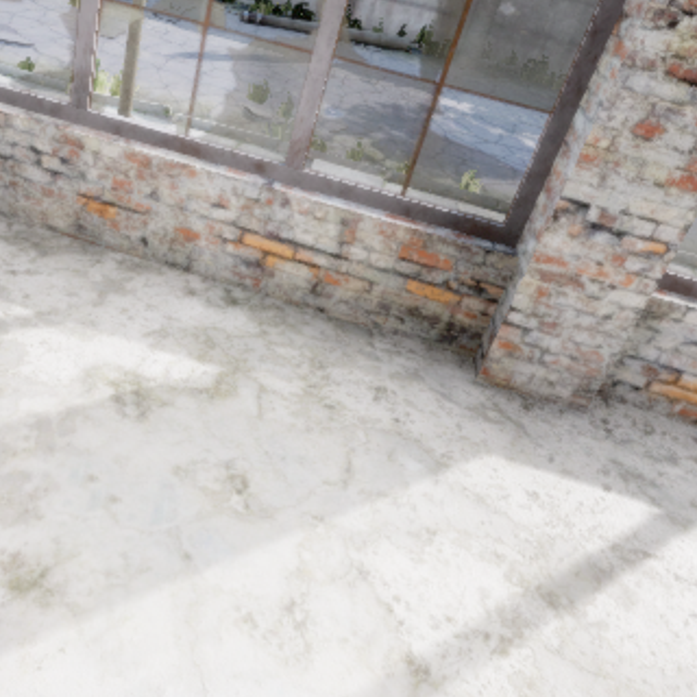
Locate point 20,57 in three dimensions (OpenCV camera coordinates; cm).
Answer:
(-498, -439, 941)

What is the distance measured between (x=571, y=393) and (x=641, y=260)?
86cm

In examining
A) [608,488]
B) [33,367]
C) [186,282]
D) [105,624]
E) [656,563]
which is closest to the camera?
[105,624]

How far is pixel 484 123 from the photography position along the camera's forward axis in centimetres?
1266

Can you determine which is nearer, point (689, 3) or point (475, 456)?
point (689, 3)

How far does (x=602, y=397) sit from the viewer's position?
438 centimetres

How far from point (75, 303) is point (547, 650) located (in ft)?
8.54

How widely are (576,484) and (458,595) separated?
1.02 m

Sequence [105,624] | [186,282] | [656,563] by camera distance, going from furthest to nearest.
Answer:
[186,282], [656,563], [105,624]

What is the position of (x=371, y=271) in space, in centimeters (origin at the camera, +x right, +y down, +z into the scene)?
(12, -46, 402)

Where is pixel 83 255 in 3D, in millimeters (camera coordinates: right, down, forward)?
(-1580, -550, 3959)

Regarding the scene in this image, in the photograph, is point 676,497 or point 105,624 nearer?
point 105,624

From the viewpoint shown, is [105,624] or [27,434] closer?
[105,624]

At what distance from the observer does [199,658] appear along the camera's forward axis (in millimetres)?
2472

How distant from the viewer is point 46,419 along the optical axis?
2.98 m

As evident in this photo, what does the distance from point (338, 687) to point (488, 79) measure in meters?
15.3

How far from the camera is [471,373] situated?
4183 millimetres

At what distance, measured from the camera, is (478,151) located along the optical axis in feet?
36.9

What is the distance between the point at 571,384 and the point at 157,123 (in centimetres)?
681

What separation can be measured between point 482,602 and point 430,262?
1.71 metres

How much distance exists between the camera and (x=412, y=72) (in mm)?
14461

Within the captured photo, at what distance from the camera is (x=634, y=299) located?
3759 millimetres

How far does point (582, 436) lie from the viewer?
13.2 feet
